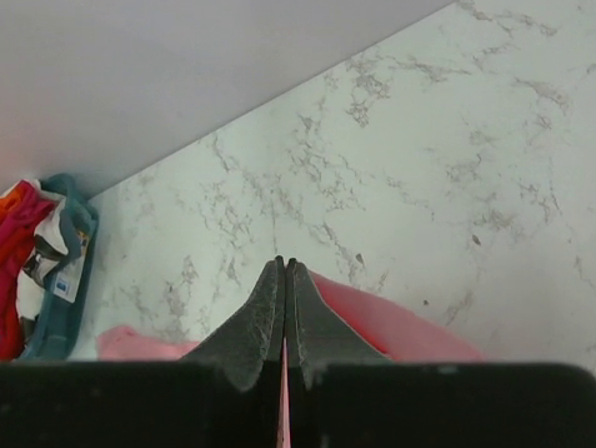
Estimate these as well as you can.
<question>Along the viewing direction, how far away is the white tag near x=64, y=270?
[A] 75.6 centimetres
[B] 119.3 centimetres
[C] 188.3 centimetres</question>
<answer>[A] 75.6 centimetres</answer>
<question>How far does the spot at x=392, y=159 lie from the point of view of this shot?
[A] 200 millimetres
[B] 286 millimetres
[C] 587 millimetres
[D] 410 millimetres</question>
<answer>[C] 587 millimetres</answer>
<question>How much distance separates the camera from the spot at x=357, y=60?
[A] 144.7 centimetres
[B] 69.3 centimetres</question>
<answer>[B] 69.3 centimetres</answer>
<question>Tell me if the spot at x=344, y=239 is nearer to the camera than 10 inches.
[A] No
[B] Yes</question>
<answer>[A] No</answer>
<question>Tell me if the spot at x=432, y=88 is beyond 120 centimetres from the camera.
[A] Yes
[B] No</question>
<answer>[B] No</answer>
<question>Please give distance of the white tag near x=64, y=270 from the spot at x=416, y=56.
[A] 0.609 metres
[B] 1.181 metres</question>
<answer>[A] 0.609 metres</answer>
